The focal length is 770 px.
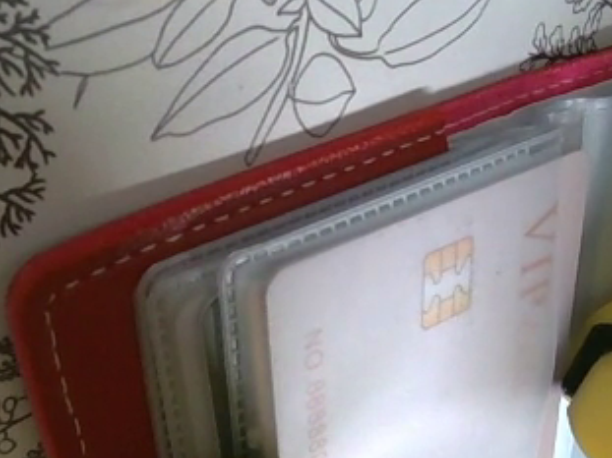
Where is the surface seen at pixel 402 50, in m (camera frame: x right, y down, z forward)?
(0.011, -0.022, 0.093)

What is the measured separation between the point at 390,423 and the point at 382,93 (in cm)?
4.3

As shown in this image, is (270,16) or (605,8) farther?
(605,8)

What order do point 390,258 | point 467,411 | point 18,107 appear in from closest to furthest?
point 18,107 → point 390,258 → point 467,411

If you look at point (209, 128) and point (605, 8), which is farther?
point (605, 8)

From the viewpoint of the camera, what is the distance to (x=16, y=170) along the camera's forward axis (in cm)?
6.8

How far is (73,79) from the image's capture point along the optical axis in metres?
0.069

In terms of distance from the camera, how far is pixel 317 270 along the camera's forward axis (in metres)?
0.085

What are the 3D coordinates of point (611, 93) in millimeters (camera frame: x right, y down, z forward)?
(45, -20, 118)

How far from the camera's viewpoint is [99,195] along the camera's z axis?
0.075 metres

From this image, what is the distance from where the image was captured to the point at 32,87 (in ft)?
0.218

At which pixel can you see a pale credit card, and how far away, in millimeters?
(433, 339), 102 millimeters

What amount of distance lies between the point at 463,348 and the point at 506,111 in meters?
0.033

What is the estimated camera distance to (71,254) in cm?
7.4

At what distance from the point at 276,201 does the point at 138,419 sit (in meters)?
0.029

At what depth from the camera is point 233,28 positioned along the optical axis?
7.7cm

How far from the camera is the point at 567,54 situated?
0.115 metres

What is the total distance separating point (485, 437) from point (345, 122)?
2.24 inches
